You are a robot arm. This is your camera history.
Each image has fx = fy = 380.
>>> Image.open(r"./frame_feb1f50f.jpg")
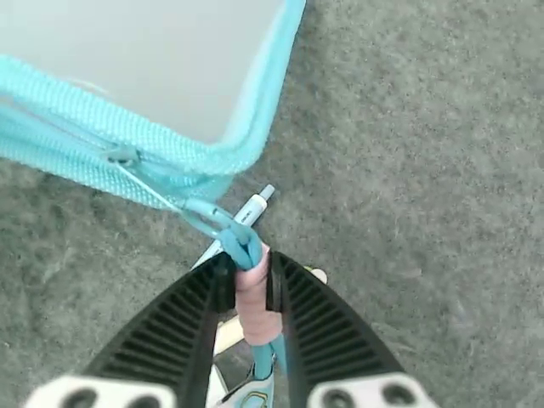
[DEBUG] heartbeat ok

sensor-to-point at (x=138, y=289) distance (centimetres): 20.9
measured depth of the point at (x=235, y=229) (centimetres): 12.4
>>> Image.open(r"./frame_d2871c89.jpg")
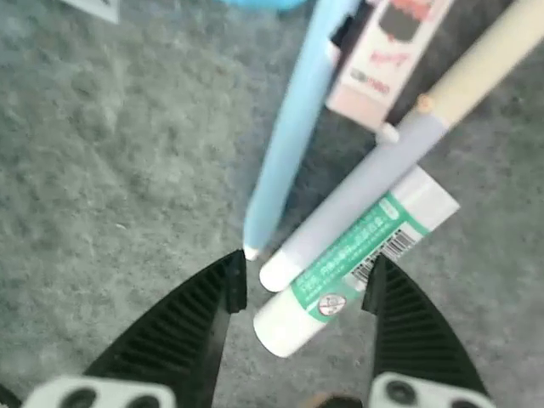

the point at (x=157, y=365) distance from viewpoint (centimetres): 8.3
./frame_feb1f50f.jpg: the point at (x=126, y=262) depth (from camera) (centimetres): 21.1
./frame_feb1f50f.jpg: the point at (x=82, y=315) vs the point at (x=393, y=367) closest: point at (x=393, y=367)
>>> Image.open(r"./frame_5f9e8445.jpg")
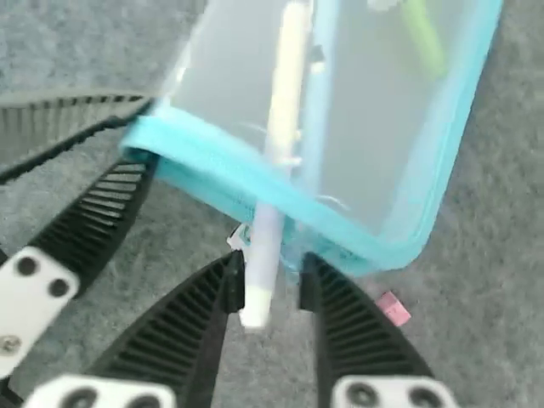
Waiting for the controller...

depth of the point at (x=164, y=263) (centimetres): 24.5
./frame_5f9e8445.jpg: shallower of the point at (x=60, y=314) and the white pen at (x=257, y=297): white pen at (x=257, y=297)
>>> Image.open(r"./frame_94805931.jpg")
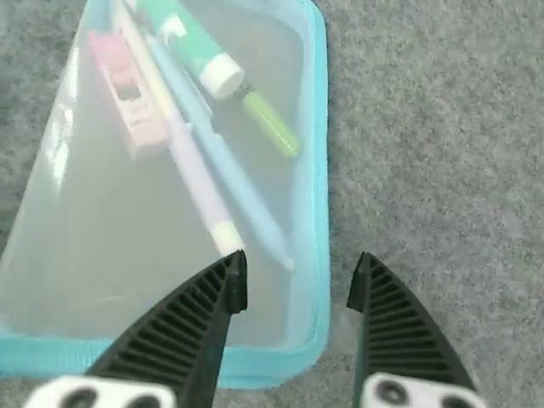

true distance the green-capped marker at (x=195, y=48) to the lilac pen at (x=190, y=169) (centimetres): 6.6
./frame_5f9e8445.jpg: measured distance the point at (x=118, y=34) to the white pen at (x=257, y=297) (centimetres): 18.0
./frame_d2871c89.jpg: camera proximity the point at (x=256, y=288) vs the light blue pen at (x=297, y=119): light blue pen at (x=297, y=119)
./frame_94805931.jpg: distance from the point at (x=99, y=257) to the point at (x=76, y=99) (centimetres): 8.3
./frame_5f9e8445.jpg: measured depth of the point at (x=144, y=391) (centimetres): 6.9
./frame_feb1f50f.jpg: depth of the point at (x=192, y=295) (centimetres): 10.6
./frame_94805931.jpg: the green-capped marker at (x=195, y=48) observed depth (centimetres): 20.6
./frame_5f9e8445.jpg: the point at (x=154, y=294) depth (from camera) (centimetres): 24.9
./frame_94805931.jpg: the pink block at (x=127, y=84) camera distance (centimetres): 20.0
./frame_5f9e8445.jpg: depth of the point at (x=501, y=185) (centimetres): 24.0
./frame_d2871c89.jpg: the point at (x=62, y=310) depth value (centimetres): 15.6
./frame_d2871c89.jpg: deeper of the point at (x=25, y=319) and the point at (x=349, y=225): point at (x=25, y=319)
